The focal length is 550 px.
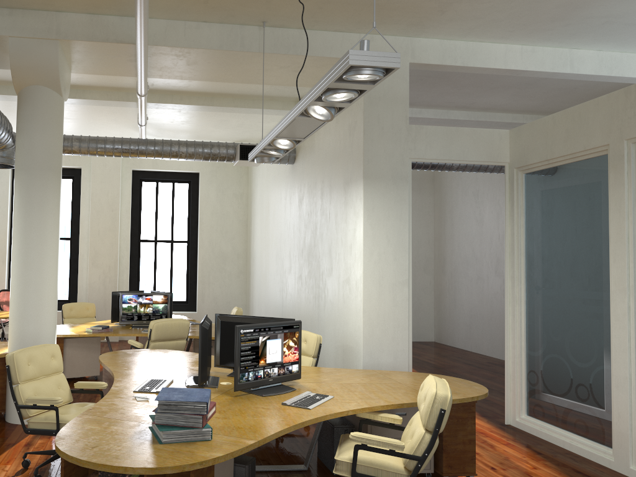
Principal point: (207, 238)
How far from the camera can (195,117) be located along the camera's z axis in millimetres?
10000

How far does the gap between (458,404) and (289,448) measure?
165 cm

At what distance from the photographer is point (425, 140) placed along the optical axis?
6.33 m

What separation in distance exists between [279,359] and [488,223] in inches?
345

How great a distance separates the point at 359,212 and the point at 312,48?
1925 mm

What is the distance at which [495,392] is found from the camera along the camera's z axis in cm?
799

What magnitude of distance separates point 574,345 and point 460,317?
7218 millimetres

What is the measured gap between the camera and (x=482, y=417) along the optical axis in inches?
261

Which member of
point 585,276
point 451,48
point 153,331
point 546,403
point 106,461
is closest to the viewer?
point 106,461

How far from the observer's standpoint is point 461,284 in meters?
12.4

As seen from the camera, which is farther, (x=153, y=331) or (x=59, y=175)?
(x=153, y=331)

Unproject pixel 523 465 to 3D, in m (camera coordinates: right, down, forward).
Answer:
(2.86, 2.06, 4.99)

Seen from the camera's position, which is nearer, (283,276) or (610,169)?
(610,169)

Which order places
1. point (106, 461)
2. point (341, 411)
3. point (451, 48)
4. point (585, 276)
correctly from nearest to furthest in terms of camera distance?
1. point (106, 461)
2. point (341, 411)
3. point (585, 276)
4. point (451, 48)

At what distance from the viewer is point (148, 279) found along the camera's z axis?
20.3m

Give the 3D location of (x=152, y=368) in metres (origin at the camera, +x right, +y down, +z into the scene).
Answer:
(-0.54, 1.27, 5.36)

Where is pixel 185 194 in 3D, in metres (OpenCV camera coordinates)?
(-0.86, -1.67, 21.03)

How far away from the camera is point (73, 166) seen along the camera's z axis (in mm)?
12680

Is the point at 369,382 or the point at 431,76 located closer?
the point at 369,382

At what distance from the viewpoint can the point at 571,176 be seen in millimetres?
5598

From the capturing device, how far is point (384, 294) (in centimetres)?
619

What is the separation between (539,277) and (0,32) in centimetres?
637

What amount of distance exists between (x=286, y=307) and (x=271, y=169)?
2.86 meters
